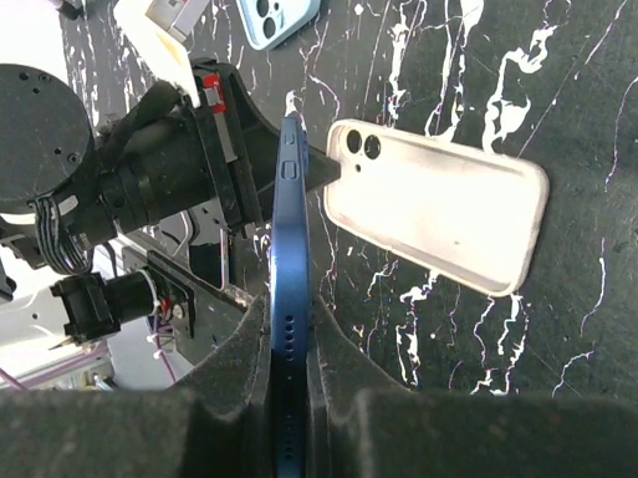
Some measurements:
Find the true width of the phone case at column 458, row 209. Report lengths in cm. 8.0 cm.
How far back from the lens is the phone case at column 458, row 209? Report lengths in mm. 289 mm.
